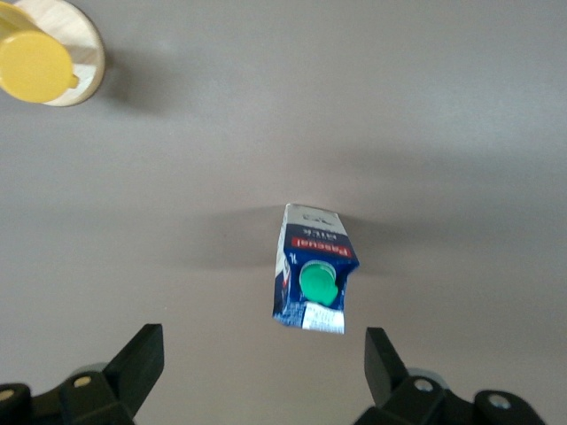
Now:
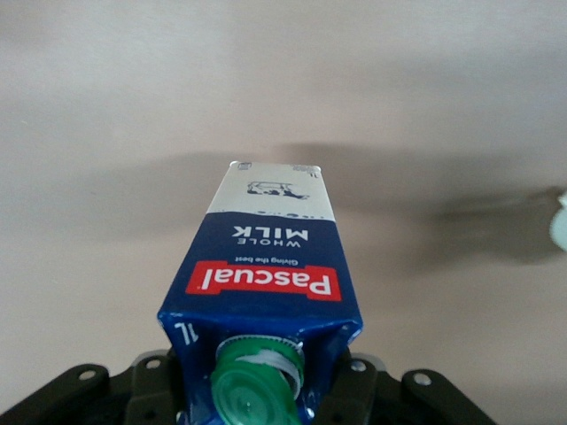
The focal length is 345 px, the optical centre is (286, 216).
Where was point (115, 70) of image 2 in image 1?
[273, 145]
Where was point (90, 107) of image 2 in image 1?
[245, 169]
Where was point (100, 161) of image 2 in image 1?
[240, 211]
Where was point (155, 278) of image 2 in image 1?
[256, 314]
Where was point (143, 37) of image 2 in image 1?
[301, 126]
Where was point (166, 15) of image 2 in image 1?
[322, 114]
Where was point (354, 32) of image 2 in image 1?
[454, 141]
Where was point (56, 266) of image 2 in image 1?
[173, 294]
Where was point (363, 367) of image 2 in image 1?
on the gripper
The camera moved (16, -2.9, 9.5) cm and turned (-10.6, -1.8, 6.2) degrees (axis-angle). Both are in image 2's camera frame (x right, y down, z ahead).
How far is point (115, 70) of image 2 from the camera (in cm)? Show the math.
Same point in image 1: (273, 145)
Lens distortion: small
With the camera's turn undone = (273, 145) rotated by (10.6, 1.8, -6.2) degrees = (272, 77)
Parallax in x = 272 - 115 = 157 px
Pixels from centre = 272 - 286 = -14 px
Depth = (focal length × move right - pixels from centre × move ahead) / parallax = (345 × 16 - (-14) × 9.5) / 157 = (5520 - (-133)) / 157 = 5653 / 157 = 36.0 cm
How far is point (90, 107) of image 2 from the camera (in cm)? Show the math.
Same point in image 1: (245, 169)
Lens distortion: small
With the camera's turn undone = (245, 169) rotated by (10.6, 1.8, -6.2) degrees = (246, 106)
Parallax in x = 246 - 90 = 156 px
Pixels from centre = 246 - 286 = -40 px
Depth = (focal length × move right - pixels from centre × move ahead) / parallax = (345 × 16 - (-40) × 9.5) / 156 = (5520 - (-380)) / 156 = 5900 / 156 = 37.8 cm
